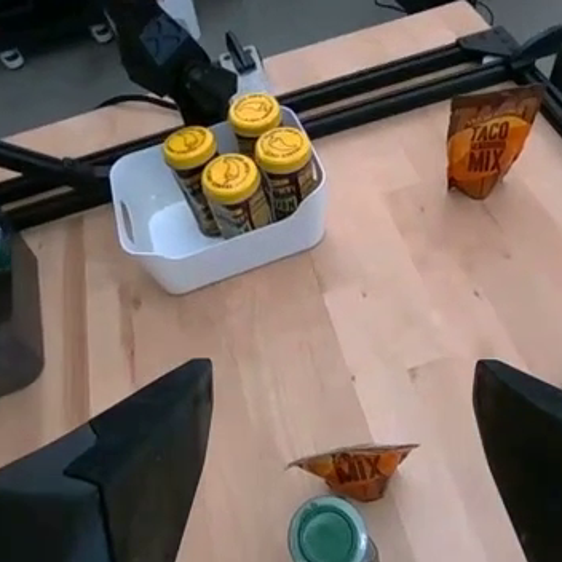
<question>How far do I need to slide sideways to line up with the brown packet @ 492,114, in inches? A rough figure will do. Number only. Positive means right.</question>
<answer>6</answer>
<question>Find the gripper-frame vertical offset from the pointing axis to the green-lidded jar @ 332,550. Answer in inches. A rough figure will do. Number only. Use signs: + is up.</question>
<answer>-7</answer>
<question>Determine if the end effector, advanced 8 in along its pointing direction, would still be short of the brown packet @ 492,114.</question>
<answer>yes</answer>
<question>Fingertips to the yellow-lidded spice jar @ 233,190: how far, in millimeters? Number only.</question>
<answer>347</answer>
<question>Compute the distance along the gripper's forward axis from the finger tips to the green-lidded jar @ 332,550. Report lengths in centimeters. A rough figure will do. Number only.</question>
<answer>12</answer>
